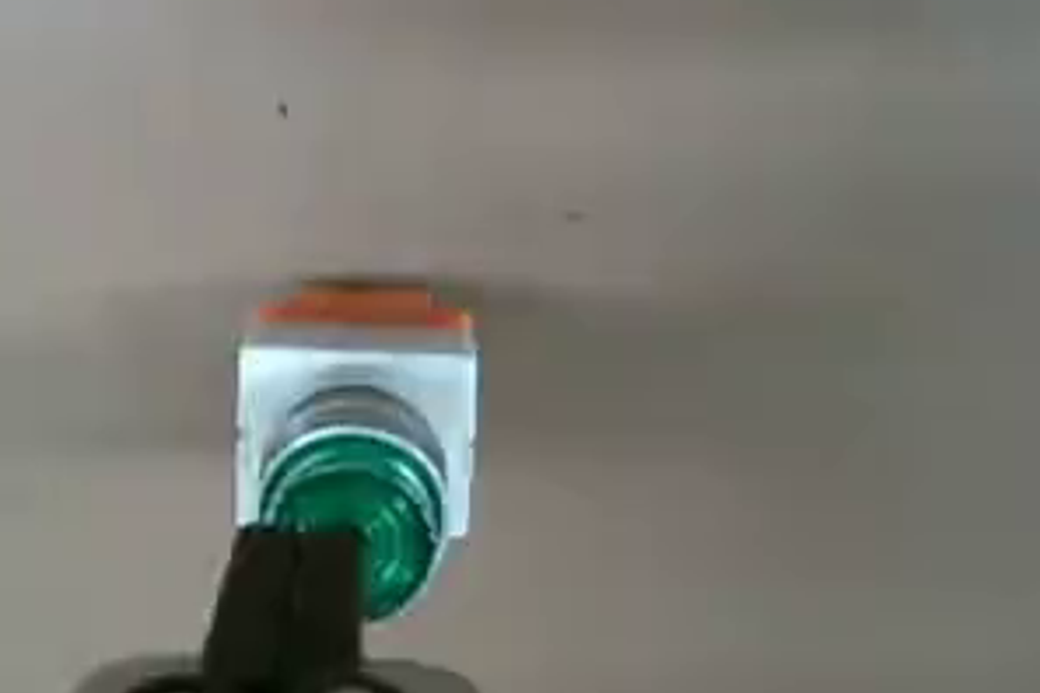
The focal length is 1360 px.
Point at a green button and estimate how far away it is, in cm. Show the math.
Pixel: (344, 481)
Endpoints: (294, 442), (429, 568)
Span in the image = √((429 − 294)² + (568 − 442)²) = 185 px
Physical span ≈ 2.6 cm
Distance from the camera = focal length × physical span / span in the image = 1360 × 2.6 / 185 = 19.1 cm
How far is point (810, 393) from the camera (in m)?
0.26
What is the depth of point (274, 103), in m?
0.25
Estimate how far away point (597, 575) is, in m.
0.26
